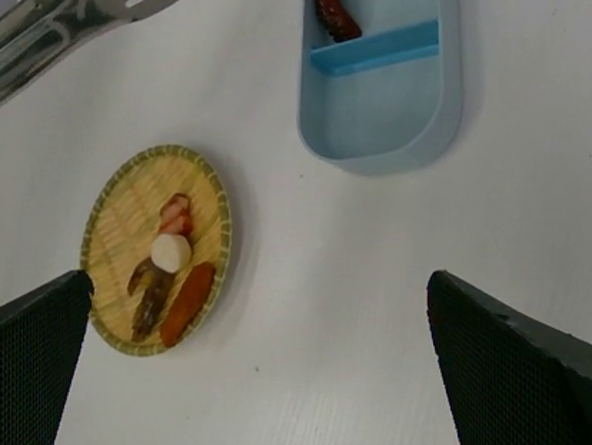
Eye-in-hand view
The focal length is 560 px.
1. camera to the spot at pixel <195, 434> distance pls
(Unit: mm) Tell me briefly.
Around 428 mm.
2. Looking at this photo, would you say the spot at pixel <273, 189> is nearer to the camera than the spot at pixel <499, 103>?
no
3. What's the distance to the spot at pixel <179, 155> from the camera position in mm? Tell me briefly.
The camera is 468 mm from the spot at pixel <179, 155>.
